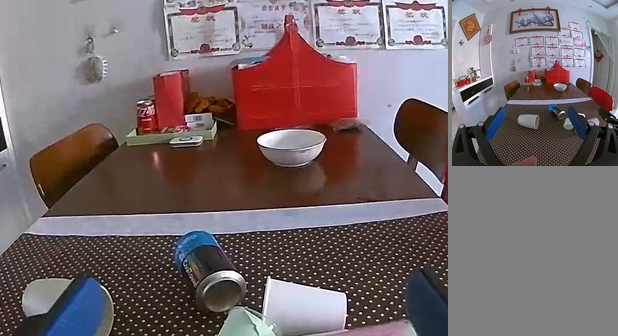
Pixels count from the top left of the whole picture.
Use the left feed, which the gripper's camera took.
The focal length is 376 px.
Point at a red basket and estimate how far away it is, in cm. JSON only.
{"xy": [293, 89], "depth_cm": 122.1}
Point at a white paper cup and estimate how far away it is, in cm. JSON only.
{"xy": [304, 306], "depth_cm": 37.3}
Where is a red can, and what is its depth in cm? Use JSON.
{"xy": [146, 117], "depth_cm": 127.9}
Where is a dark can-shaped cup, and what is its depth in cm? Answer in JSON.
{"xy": [208, 271], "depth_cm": 43.3}
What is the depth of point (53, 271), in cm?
53.8
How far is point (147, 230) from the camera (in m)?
0.659
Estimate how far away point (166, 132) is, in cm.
123.4
